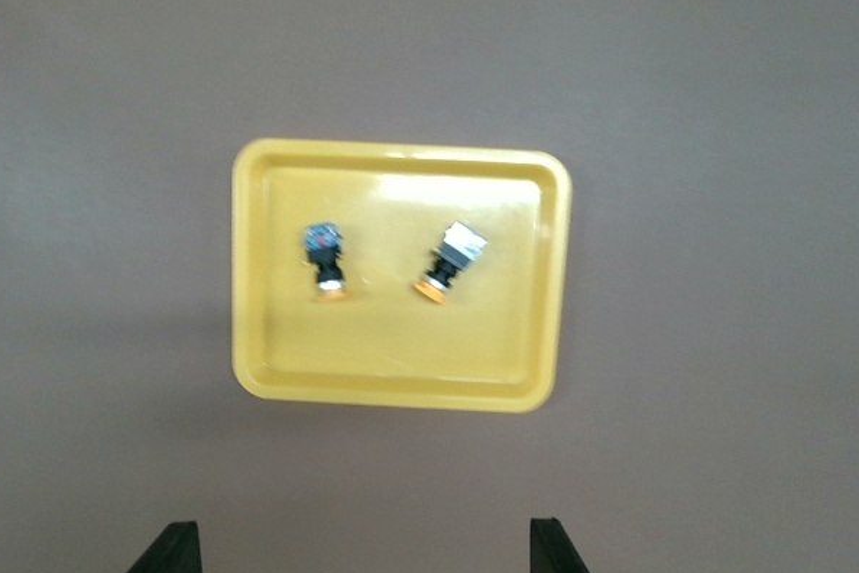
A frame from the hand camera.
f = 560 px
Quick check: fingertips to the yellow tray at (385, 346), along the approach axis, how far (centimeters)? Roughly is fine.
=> approximately 45 cm
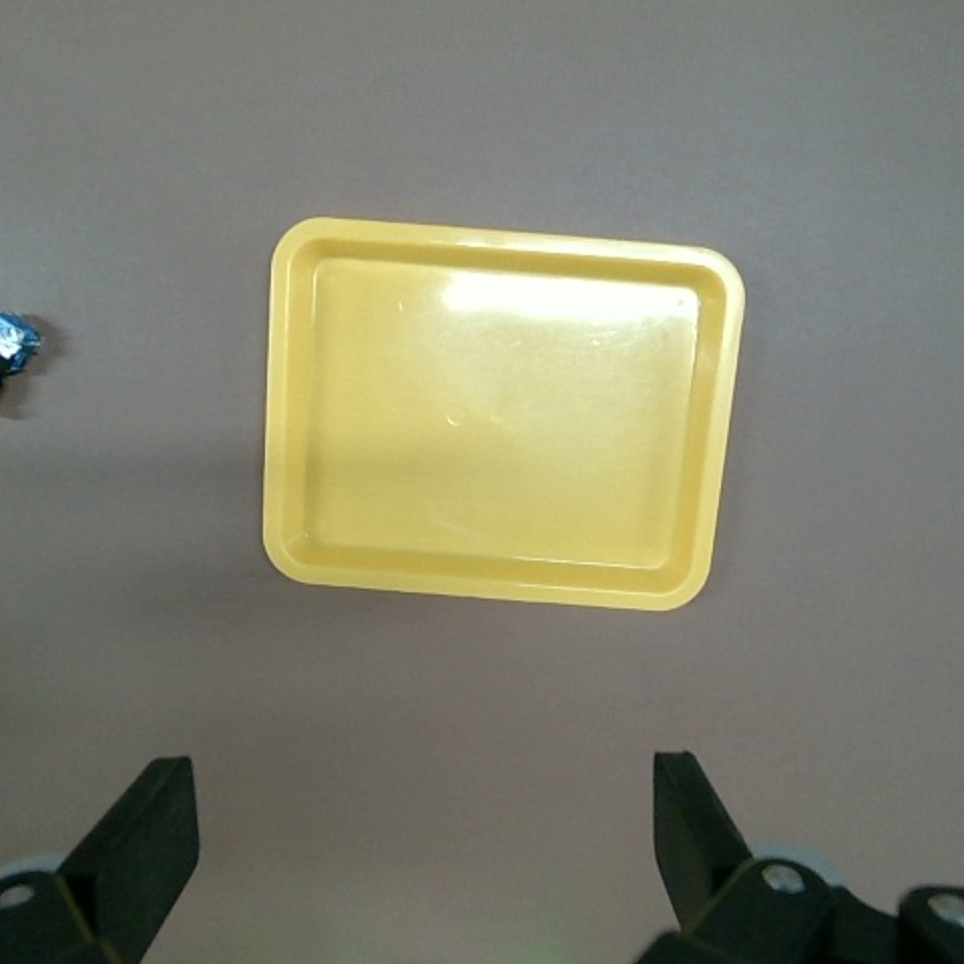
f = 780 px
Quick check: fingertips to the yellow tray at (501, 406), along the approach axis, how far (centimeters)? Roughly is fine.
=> approximately 43 cm
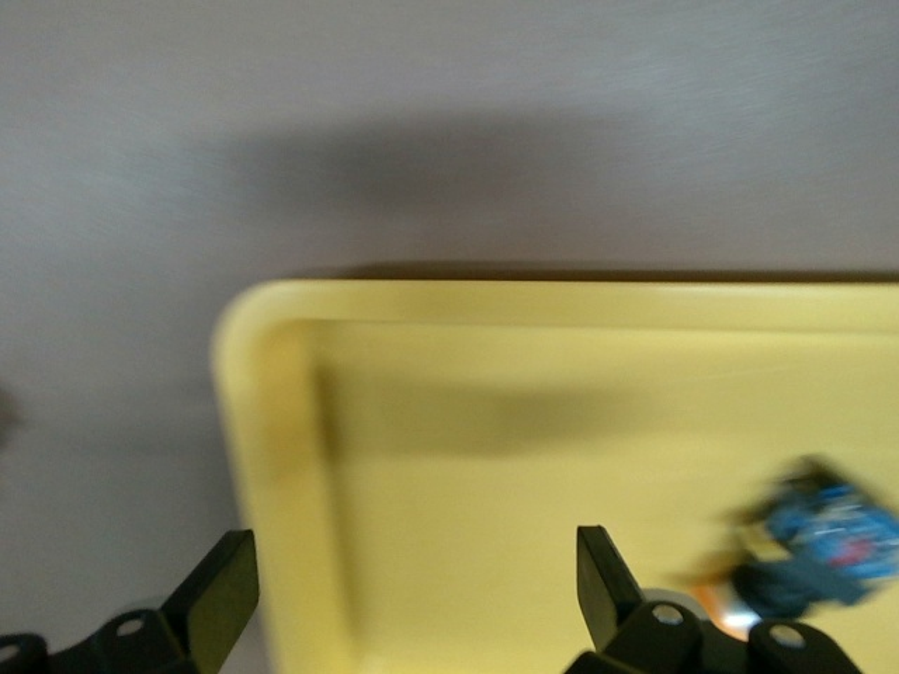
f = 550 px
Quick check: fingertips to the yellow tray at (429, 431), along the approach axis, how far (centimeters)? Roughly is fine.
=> approximately 7 cm
